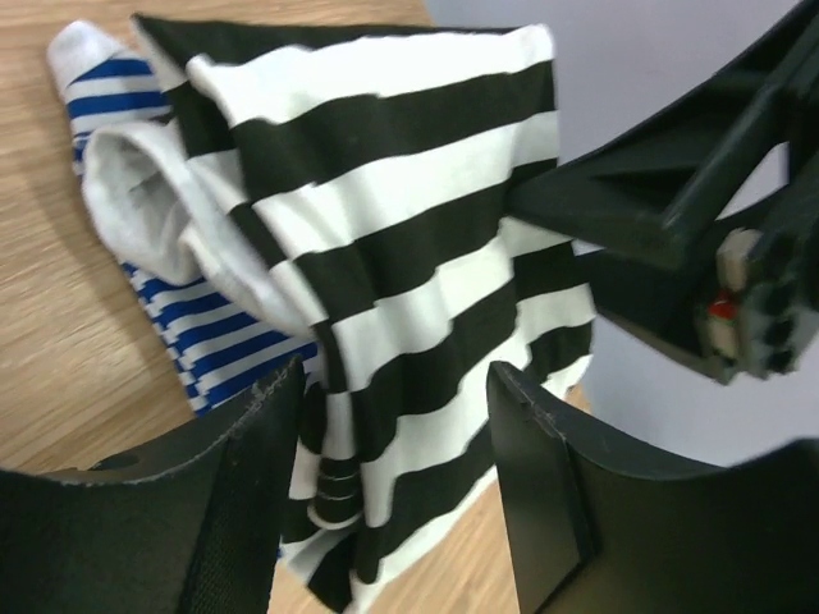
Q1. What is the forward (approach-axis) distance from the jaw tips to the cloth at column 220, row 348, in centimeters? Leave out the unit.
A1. 1.4

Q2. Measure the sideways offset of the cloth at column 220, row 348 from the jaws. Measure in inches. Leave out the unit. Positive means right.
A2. -2.3

